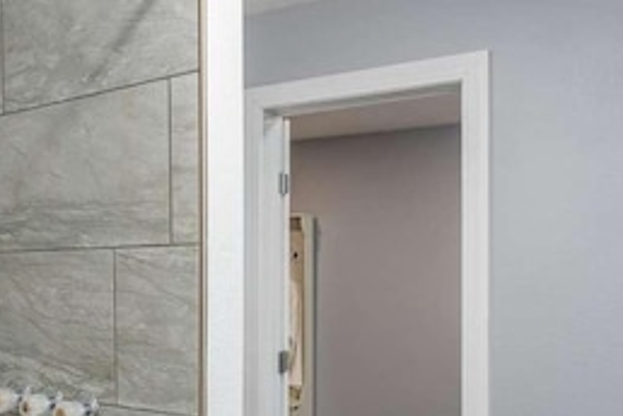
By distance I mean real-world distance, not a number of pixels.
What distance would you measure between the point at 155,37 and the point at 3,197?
54cm

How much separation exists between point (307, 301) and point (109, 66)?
4.06 m

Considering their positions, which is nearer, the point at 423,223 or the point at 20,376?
the point at 20,376

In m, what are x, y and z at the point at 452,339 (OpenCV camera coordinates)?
(0.95, 0.95, 4.98)

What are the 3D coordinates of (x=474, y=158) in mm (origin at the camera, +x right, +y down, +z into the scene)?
(518, -159, 2409)

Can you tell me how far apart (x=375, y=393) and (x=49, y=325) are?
409 centimetres

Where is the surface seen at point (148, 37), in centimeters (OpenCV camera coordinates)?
(-33, -34, 131)

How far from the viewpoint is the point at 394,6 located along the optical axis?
258 cm

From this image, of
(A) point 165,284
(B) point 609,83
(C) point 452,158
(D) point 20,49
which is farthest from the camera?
(C) point 452,158

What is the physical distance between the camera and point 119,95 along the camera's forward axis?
4.38ft

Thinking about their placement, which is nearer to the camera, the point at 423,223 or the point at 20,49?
the point at 20,49

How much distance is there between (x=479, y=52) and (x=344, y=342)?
3.28 meters

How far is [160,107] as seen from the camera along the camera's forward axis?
1.29 m

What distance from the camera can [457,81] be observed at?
247 cm

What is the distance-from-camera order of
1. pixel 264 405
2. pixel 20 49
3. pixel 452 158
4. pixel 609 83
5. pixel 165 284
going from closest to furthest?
pixel 165 284 < pixel 20 49 < pixel 609 83 < pixel 264 405 < pixel 452 158

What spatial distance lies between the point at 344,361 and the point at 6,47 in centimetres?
422

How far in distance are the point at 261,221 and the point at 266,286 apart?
27 cm

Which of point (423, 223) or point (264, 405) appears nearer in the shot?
point (264, 405)

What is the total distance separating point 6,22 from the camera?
4.94 ft

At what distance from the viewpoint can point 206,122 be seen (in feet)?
4.13

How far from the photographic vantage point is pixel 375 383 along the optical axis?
517 centimetres

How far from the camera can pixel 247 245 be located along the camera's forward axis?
8.97 feet

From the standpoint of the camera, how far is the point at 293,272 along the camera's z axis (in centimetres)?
516
